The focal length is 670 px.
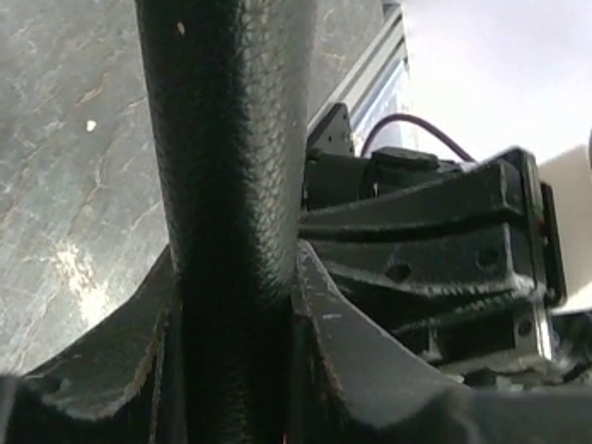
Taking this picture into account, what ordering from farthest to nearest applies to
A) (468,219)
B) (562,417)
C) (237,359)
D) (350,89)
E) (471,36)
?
(471,36), (350,89), (468,219), (237,359), (562,417)

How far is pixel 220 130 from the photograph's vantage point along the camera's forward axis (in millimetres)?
83

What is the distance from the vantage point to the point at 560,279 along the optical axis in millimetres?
241

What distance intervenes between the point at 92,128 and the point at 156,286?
0.962 ft

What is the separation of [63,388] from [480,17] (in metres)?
0.80

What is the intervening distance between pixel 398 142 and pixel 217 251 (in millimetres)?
775

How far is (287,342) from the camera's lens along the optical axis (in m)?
0.09

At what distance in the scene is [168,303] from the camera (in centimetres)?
10.1

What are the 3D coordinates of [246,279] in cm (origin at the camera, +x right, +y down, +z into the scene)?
(-0.7, 0.8, 9.9)

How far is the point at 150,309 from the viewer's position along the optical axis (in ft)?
0.32

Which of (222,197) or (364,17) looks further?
(364,17)

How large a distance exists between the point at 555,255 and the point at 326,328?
17.5 centimetres

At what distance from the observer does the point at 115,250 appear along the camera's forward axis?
412 millimetres

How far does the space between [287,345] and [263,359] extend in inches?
0.97

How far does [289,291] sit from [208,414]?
0.090 ft

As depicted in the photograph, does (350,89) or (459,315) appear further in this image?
(350,89)

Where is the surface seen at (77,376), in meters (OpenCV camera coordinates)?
(-0.024, 0.017, 0.073)

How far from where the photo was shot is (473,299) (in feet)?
0.80

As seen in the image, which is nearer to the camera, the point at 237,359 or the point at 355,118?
the point at 237,359

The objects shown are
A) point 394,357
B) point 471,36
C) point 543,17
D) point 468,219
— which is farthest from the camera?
point 471,36

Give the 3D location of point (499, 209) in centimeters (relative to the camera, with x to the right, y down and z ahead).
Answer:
(7.1, -0.5, 24.0)

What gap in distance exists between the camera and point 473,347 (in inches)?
9.90

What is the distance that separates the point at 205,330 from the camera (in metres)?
0.10
